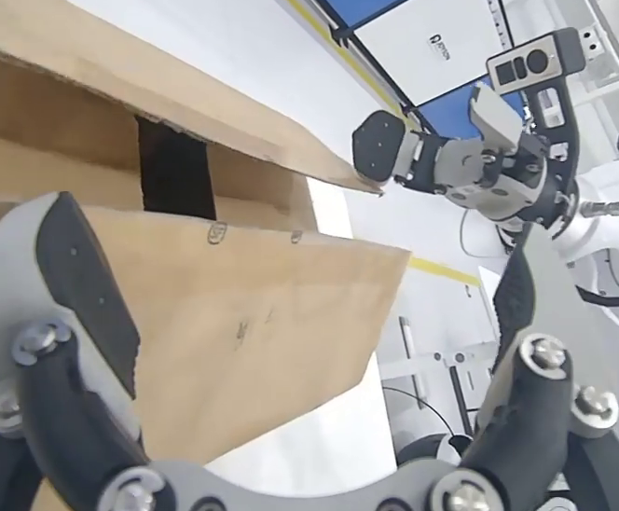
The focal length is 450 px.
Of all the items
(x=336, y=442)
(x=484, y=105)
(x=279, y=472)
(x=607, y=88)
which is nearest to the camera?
(x=484, y=105)

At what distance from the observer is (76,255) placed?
99 millimetres

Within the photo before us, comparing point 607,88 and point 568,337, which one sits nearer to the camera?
point 568,337

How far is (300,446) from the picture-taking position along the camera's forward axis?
564 millimetres

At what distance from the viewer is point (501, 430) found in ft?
0.252

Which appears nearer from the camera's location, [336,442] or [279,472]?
[279,472]

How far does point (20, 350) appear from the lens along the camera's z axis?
0.079 metres

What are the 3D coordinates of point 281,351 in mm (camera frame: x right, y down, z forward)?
(-15, 53, 254)

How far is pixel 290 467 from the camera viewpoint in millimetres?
539

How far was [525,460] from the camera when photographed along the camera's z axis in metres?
0.071

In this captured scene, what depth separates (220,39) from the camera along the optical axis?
72.45 inches

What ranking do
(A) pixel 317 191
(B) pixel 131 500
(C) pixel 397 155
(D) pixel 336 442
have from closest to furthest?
(B) pixel 131 500 < (C) pixel 397 155 < (D) pixel 336 442 < (A) pixel 317 191

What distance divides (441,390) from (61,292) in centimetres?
280.9

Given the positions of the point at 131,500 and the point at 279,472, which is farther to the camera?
the point at 279,472

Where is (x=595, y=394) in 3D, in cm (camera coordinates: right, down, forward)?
(5.2, 2.6, 8.3)

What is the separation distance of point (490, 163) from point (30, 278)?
0.275 meters

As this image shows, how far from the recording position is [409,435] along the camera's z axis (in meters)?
2.205

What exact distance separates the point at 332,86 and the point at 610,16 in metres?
4.485

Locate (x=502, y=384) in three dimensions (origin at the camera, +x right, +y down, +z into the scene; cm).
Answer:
(3.6, 2.4, 8.6)

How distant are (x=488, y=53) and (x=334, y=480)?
384.6cm

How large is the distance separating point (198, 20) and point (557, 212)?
70.81 inches

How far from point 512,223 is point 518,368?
0.288 meters

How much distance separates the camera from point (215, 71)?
175.4 cm
